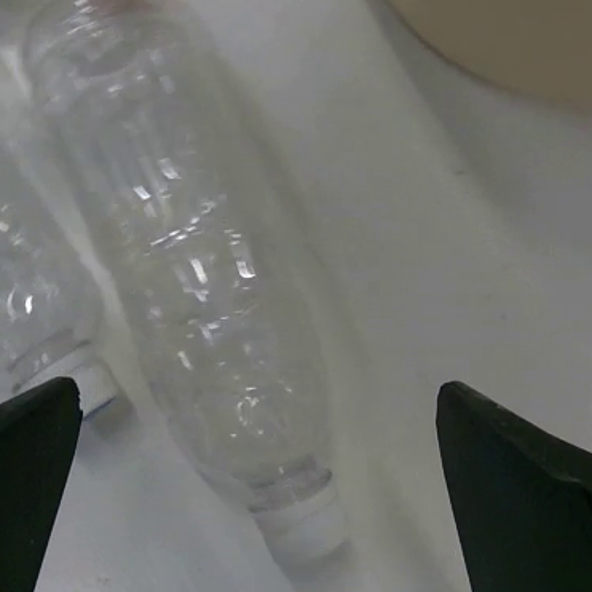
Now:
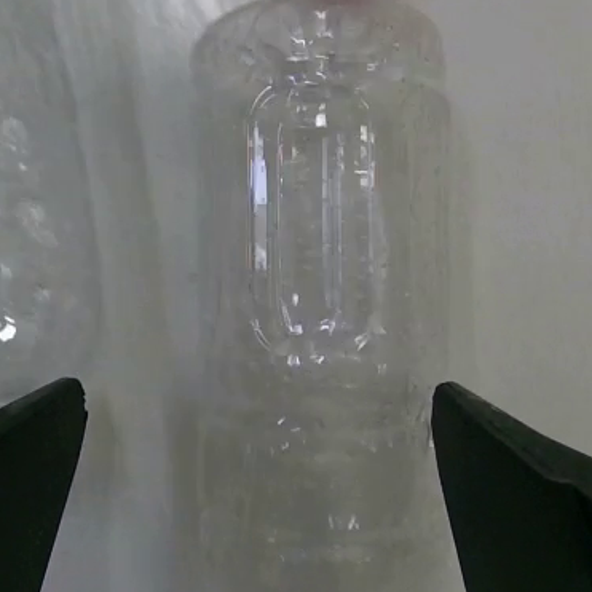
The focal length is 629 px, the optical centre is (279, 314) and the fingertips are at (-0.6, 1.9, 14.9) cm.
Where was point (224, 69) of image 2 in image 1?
[47, 74]
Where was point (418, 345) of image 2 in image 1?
[252, 209]
